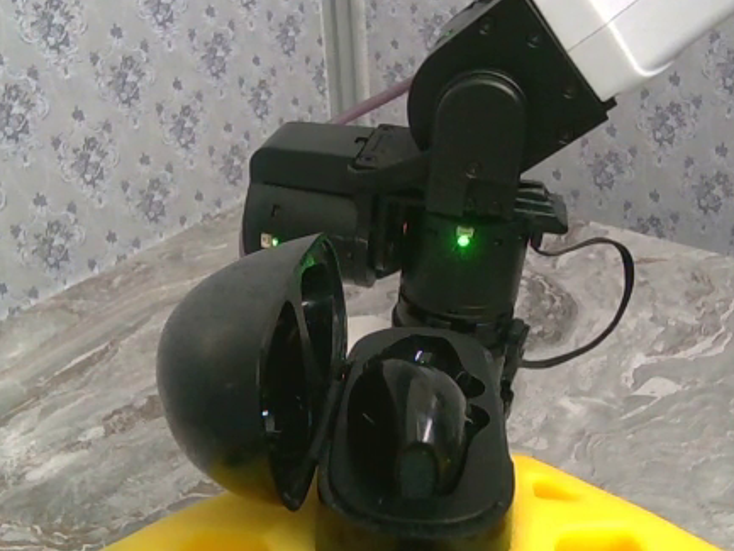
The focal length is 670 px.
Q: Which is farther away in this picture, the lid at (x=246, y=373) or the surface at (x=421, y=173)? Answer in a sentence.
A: Between the surface at (x=421, y=173) and the lid at (x=246, y=373), the one that lies farther from the camera is the surface at (x=421, y=173).
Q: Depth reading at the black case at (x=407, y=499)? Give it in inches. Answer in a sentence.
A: Relative to the camera, the black case at (x=407, y=499) sits at a depth of 2.6 inches.
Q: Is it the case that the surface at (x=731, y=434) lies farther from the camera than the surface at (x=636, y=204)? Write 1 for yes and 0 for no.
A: 0
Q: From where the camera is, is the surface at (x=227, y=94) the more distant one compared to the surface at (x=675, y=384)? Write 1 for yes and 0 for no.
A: 1
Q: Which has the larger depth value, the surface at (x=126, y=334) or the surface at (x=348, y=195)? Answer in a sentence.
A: Ranking the surface at (x=126, y=334) and the surface at (x=348, y=195) by depth, the farther comes out as the surface at (x=126, y=334).
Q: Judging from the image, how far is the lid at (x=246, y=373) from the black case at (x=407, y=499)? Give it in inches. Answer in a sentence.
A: The distance separating the lid at (x=246, y=373) and the black case at (x=407, y=499) is roughly 0.8 inches.
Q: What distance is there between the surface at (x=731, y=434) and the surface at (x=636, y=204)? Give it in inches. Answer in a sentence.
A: The surface at (x=731, y=434) and the surface at (x=636, y=204) sit about 14.7 inches from each other.
